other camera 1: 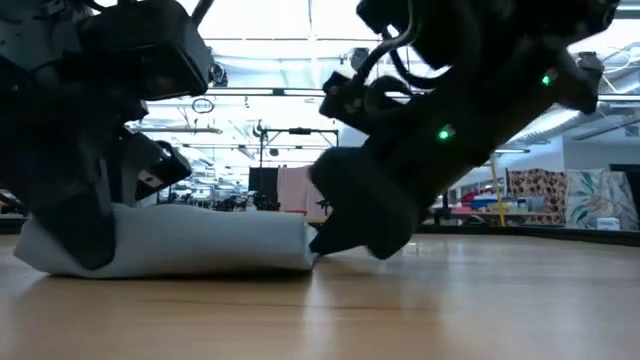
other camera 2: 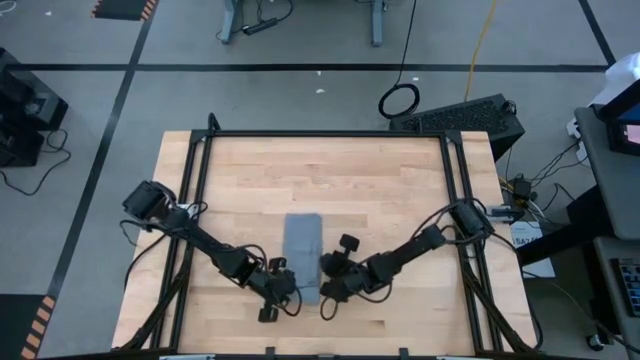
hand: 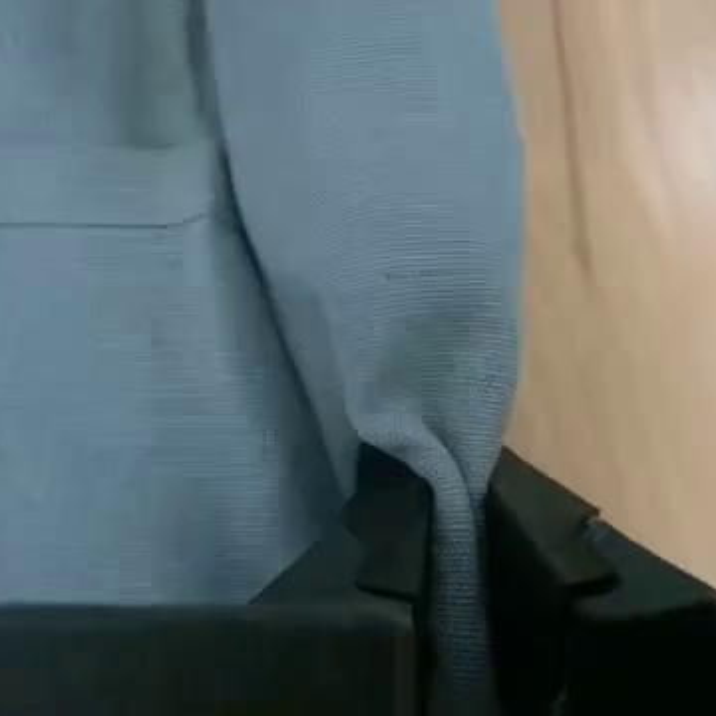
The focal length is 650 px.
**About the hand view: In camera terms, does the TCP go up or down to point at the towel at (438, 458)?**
Up

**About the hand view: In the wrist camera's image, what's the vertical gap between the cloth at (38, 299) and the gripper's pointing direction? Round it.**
Up: 3 cm

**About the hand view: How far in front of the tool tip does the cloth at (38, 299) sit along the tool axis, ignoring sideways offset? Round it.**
1 cm

